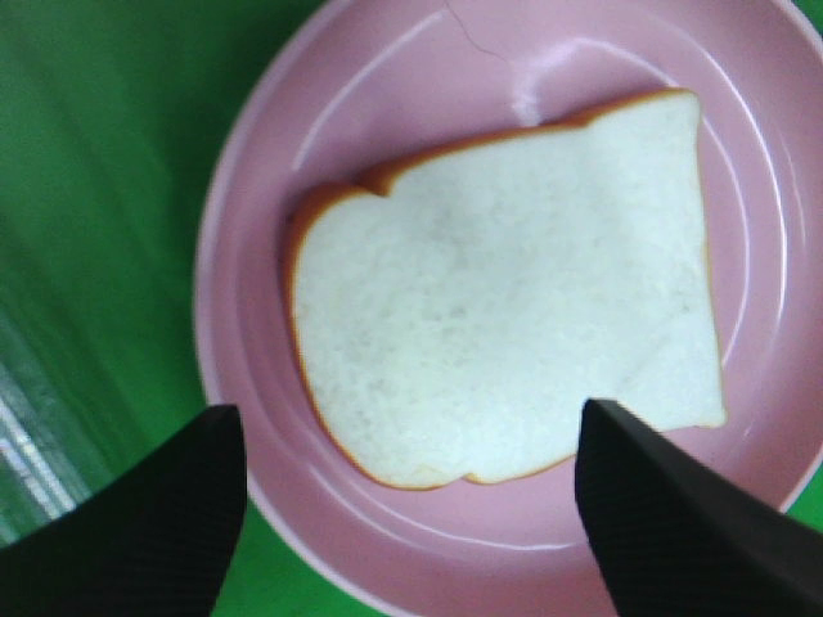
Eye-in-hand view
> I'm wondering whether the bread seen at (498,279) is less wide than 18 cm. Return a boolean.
True
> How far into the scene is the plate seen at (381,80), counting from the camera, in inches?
About 6.8 in from the camera.
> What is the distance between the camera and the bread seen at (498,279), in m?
It's about 0.176 m away.
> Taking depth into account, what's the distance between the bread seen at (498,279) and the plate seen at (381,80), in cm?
That's roughly 6.3 cm.
